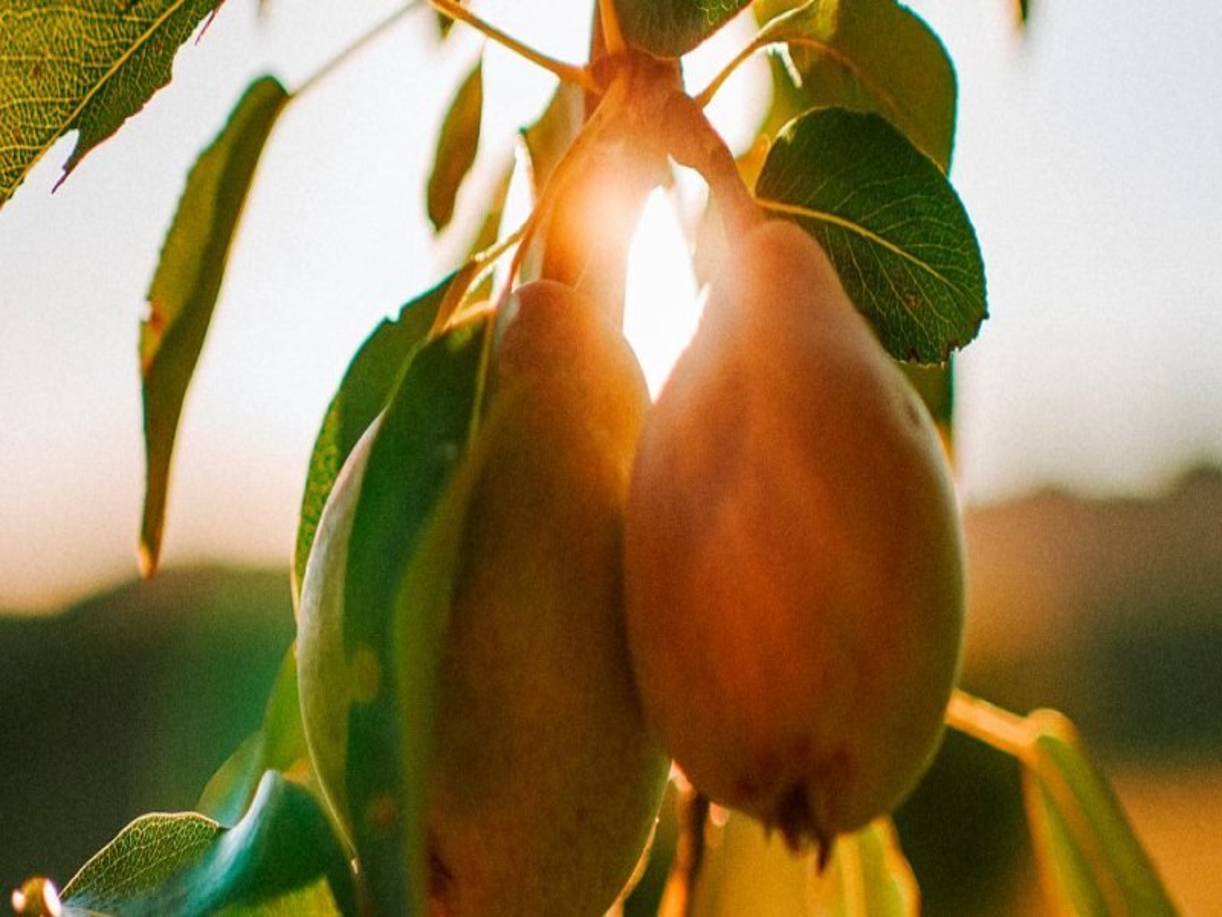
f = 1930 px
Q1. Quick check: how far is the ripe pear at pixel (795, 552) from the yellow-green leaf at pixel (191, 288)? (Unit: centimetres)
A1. 13.8 cm

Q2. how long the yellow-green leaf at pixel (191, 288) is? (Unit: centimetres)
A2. 8.6 cm

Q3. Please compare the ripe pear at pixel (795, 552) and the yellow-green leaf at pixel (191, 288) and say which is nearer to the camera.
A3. the ripe pear

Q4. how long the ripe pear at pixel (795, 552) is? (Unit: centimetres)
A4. 7.9 cm

